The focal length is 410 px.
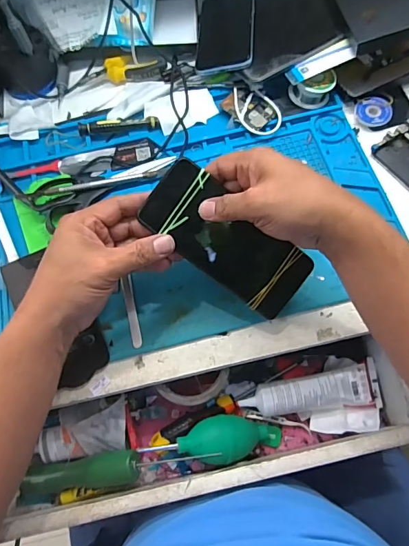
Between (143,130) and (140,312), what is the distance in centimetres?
24.8

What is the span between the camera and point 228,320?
0.432 m

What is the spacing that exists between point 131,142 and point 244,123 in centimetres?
14.7

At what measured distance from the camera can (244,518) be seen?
35.6 centimetres

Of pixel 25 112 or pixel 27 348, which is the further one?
pixel 25 112

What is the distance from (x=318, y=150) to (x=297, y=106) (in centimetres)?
7.2

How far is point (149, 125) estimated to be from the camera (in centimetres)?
53.0

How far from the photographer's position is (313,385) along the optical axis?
46.0 cm

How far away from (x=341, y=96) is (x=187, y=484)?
49.6cm

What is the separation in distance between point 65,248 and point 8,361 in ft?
0.337

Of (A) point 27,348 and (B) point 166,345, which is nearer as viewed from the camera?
(A) point 27,348

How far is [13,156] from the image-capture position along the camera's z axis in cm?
52.8

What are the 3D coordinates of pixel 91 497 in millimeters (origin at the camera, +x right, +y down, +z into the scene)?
(-127, 252, 459)

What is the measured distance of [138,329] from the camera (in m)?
0.429

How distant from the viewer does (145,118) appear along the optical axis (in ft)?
1.732

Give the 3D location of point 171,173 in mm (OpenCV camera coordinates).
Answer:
(-30, -92, 379)

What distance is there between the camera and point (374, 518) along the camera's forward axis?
0.477m

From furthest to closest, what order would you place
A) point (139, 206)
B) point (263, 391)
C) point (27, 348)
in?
point (263, 391) → point (139, 206) → point (27, 348)

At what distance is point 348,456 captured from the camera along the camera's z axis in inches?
15.56

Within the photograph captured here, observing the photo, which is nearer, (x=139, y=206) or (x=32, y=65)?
(x=139, y=206)

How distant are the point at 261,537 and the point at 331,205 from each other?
0.271 metres

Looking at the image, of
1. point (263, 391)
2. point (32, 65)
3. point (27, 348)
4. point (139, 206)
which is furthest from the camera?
point (32, 65)

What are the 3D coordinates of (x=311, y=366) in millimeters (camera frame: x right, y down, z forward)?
(131, 114, 497)
